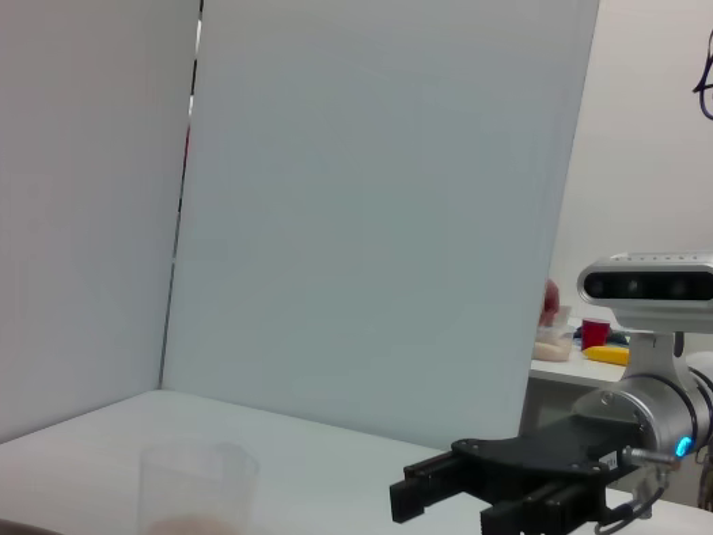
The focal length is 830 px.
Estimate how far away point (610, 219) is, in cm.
234.4
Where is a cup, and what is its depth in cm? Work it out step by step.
Position in the image: (198, 485)
Endpoints: (139, 518), (247, 528)
Span in the image = √((247 - 139)² + (528 - 518)²) = 108 px
Physical span ≈ 6.3 cm
Depth = focal length × physical span / span in the image = 830 × 6.3 / 108 = 48.4 cm
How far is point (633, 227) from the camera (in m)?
2.330
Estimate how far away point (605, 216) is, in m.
2.347
